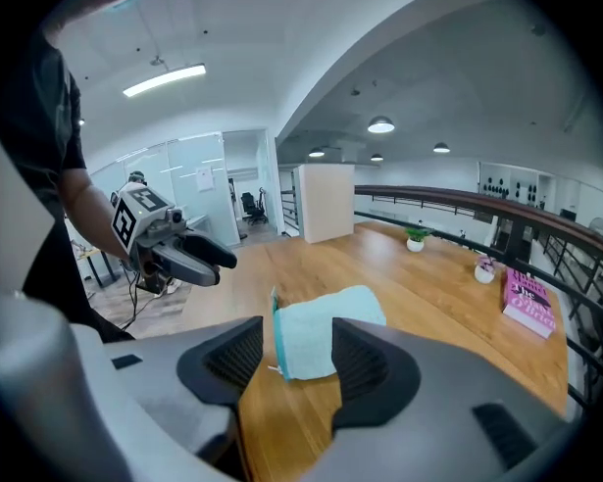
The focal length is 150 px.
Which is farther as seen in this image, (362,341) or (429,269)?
(429,269)

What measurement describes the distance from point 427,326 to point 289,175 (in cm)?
588.9

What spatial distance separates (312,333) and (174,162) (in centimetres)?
341.2

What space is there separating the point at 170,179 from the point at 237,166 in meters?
2.504

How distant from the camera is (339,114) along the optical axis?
3.204m

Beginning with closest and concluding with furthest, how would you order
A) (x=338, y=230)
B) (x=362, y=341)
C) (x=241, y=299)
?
(x=362, y=341), (x=241, y=299), (x=338, y=230)

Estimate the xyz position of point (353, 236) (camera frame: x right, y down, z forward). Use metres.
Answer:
(0.240, -0.021, 0.664)

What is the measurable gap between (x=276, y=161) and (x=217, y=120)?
1421mm

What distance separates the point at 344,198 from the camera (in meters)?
0.616

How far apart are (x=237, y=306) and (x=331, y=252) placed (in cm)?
35.7

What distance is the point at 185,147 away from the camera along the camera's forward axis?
2.068m

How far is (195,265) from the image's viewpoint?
0.159 m

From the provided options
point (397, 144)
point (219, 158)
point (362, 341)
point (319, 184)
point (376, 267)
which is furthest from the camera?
point (397, 144)

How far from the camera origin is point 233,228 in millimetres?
2876

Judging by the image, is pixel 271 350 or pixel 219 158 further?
pixel 219 158

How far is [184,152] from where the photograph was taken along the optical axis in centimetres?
208.6

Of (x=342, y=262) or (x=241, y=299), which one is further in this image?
(x=342, y=262)

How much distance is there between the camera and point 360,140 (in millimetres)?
4720

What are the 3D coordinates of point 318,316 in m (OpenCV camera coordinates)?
(0.028, 0.126, 0.229)

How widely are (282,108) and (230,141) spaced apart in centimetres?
154.3

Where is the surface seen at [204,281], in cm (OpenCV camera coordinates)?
(-11.9, 4.9, 15.9)

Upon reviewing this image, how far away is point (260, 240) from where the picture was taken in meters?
3.123

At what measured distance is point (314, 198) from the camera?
0.567 meters
